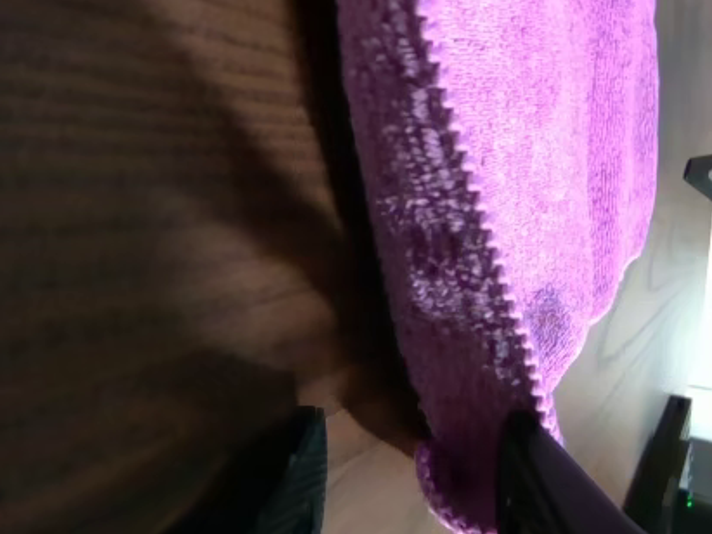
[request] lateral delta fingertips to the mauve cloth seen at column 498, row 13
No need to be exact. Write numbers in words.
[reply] Right by twenty-four millimetres.
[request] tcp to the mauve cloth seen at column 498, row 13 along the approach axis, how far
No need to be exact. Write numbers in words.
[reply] Eighty-four millimetres.
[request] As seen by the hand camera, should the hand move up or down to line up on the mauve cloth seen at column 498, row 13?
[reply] Up.
